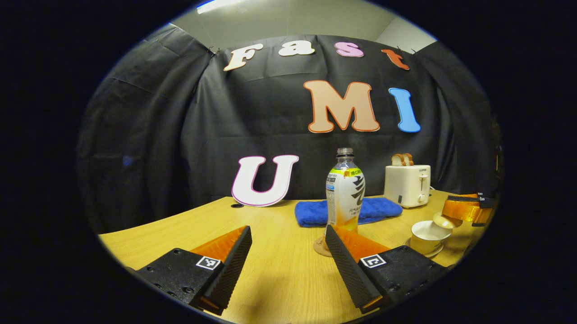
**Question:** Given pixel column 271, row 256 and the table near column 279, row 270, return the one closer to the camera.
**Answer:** The table near column 279, row 270.

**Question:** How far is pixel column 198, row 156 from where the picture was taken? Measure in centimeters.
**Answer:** 63.5 cm.

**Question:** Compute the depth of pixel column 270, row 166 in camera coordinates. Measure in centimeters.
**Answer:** 65.9 cm.

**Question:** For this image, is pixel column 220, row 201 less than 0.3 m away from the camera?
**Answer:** No.

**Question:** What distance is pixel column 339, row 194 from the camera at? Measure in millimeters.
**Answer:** 183 mm.

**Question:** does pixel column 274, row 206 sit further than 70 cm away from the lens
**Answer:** No.

